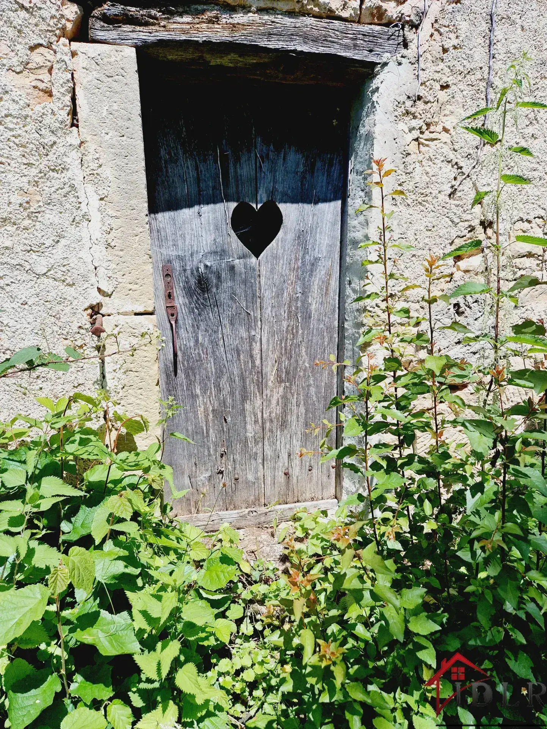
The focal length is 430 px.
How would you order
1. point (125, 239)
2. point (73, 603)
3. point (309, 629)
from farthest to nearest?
point (125, 239) → point (73, 603) → point (309, 629)

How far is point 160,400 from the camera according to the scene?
182 cm

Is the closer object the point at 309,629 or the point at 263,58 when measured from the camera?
the point at 309,629

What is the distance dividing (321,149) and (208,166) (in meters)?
0.57

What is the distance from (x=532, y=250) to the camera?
7.38 ft

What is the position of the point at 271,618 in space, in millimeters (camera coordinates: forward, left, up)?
(1692, 7, -993)

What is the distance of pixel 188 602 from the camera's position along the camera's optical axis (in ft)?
4.97

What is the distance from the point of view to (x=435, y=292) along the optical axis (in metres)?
2.13

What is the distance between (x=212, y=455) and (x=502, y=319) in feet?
5.22

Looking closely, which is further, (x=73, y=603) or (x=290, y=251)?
(x=290, y=251)

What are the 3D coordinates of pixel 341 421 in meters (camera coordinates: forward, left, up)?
(2.34, -0.37, -0.31)

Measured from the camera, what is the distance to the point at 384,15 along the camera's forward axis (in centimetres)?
187

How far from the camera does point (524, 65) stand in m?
2.04

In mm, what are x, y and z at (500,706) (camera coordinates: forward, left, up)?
(1279, -671, -1007)

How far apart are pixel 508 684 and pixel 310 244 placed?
1.88m

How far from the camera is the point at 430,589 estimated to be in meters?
1.58

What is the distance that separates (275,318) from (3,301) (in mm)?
1189

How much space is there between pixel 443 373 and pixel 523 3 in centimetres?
187

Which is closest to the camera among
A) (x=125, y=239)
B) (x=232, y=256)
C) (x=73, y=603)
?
(x=73, y=603)

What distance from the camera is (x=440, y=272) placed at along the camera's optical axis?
2.06 metres

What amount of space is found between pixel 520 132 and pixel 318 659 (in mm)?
2425

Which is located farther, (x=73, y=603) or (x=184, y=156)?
(x=184, y=156)

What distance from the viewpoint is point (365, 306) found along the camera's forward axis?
6.75ft
